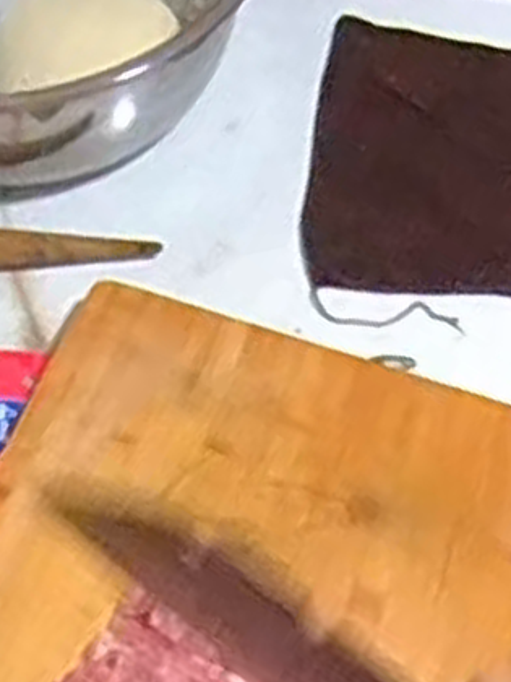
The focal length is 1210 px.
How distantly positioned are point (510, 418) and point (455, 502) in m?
0.064

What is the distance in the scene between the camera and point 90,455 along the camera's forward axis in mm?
739

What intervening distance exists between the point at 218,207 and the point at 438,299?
0.578 feet

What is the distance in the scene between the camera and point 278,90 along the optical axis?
37.26 inches

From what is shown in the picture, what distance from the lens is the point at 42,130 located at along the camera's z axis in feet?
2.754

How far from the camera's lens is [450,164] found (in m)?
0.928

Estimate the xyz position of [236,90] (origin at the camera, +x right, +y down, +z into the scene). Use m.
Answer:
(-0.015, -0.197, 0.941)

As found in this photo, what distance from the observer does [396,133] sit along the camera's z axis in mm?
933

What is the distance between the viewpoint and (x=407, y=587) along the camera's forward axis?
2.309 ft

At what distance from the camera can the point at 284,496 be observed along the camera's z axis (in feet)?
2.392

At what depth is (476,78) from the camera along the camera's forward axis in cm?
95.5

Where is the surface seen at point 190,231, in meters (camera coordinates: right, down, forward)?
(-0.047, -0.079, 0.874)

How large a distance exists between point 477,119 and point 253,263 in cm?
23.1

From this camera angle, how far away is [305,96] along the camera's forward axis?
0.944 metres

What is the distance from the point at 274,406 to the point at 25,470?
0.155 metres

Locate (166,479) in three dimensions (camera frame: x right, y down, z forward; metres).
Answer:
(-0.053, 0.080, 0.731)
